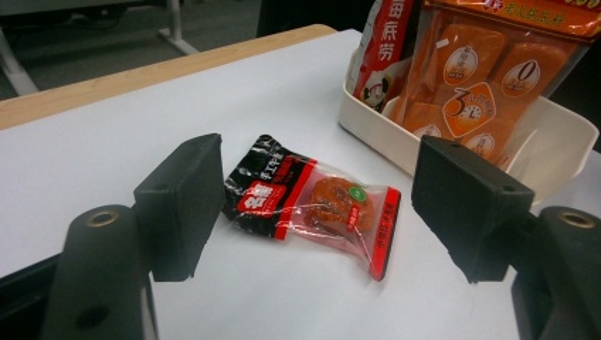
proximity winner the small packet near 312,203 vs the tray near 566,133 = the small packet
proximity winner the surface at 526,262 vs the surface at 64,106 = the surface at 526,262
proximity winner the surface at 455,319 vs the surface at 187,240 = the surface at 187,240
